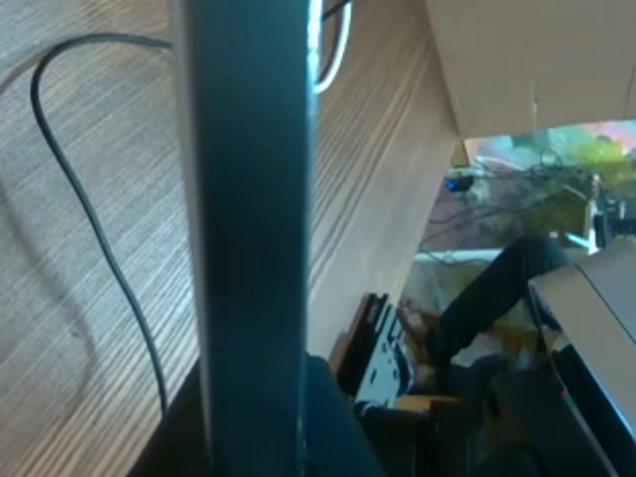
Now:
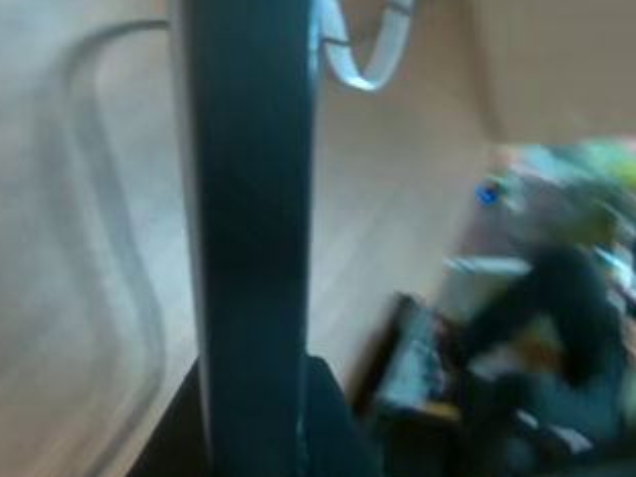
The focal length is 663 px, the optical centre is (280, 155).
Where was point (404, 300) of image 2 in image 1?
[372, 301]
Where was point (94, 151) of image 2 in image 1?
[43, 174]
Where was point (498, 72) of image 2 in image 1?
[453, 65]
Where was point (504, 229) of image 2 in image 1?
[473, 218]
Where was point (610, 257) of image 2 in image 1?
[577, 239]
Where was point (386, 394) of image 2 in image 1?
[362, 394]
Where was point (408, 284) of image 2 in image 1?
[377, 284]
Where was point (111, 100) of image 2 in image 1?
[57, 120]
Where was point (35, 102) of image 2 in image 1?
out of view
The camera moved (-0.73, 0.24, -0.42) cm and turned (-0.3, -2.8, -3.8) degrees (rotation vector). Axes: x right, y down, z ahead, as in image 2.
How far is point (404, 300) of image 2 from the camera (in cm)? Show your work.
Match in image 1: (372, 301)
Lens distortion: small
With the camera's turn undone = (372, 301) rotated by (0.3, 2.8, 3.8) degrees = (395, 305)
Disparity in x = 395 − 404 = -9 px, too small to triangulate
Depth ≈ 65.6 cm
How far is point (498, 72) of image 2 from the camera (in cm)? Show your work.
Match in image 1: (453, 65)
Lens distortion: small
With the camera's turn undone = (453, 65) rotated by (0.3, 2.8, 3.8) degrees = (494, 73)
Disparity in x = 494 − 498 = -4 px, too small to triangulate
Depth ≈ 89.7 cm
